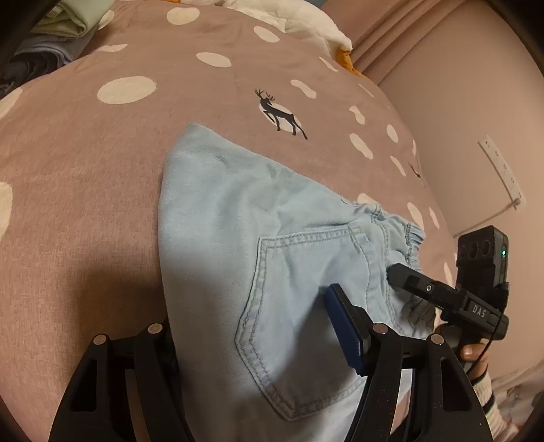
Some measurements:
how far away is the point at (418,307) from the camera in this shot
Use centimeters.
15.4
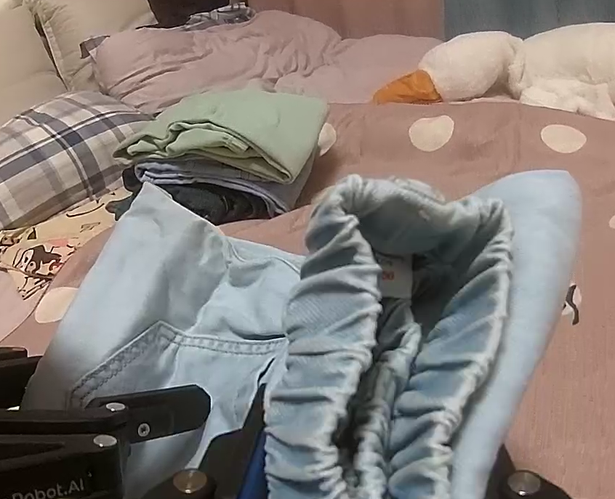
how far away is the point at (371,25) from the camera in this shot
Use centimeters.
138.7
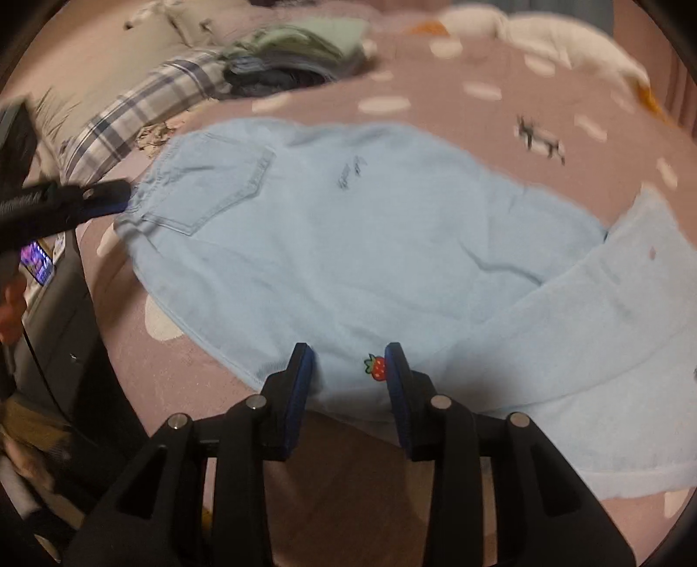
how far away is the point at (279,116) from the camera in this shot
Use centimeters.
29.6
